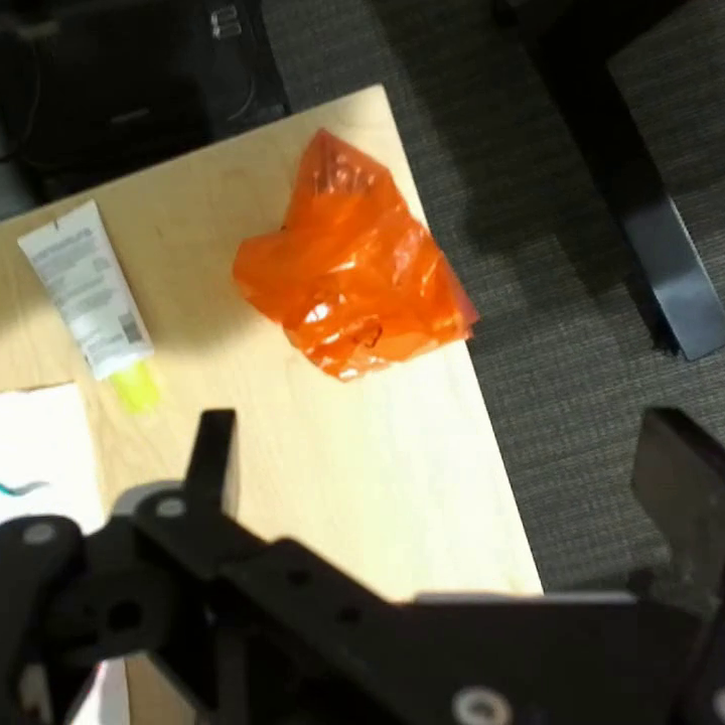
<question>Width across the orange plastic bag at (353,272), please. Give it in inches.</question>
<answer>4.6 inches</answer>
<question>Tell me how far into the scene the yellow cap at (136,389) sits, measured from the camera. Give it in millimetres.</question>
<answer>435 millimetres</answer>
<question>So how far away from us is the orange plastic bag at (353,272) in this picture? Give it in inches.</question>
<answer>16.0 inches</answer>
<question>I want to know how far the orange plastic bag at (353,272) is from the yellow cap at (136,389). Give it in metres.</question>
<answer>0.145 metres</answer>
